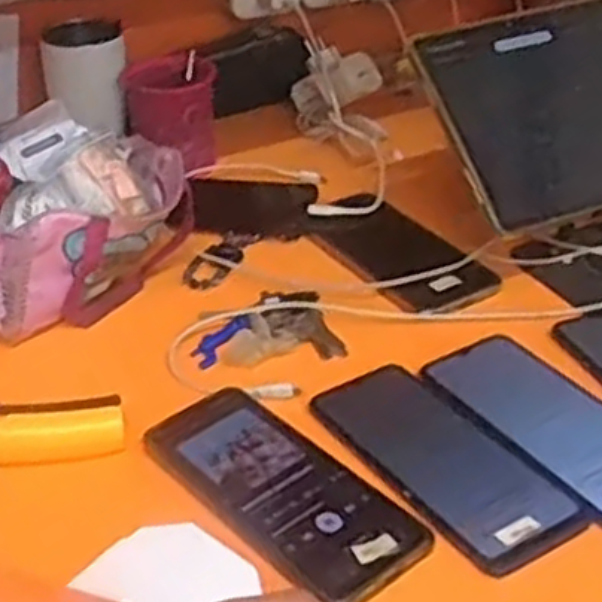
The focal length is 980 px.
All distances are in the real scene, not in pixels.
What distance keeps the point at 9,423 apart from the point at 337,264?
30.1 centimetres

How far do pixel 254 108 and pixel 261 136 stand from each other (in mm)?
47

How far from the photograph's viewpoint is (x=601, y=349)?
69.0cm

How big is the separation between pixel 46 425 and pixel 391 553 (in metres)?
0.214

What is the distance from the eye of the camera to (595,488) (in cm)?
58.7

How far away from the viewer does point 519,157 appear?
0.900 meters

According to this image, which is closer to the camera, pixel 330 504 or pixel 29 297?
pixel 330 504

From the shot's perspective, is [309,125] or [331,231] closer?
[331,231]

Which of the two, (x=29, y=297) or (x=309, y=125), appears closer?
(x=29, y=297)

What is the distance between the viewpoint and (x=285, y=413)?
2.090 ft

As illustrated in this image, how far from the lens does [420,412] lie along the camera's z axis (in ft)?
2.123

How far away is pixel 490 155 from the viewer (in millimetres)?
910

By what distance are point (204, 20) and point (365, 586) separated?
658 mm

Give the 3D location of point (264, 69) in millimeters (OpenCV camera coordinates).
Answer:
(-38, -245, 1022)

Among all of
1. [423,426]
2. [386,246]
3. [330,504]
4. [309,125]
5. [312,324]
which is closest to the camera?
[330,504]

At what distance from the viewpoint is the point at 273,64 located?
102.2 cm

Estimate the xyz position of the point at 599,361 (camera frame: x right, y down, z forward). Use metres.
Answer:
(0.192, 0.037, 0.684)

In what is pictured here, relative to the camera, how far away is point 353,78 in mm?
1021

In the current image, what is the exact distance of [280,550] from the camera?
1.773 feet

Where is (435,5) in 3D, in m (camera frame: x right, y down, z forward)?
(0.141, -0.313, 1.040)

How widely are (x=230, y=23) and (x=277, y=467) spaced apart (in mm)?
572

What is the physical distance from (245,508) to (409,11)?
0.667 m

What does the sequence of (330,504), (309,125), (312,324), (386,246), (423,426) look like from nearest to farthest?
(330,504)
(423,426)
(312,324)
(386,246)
(309,125)
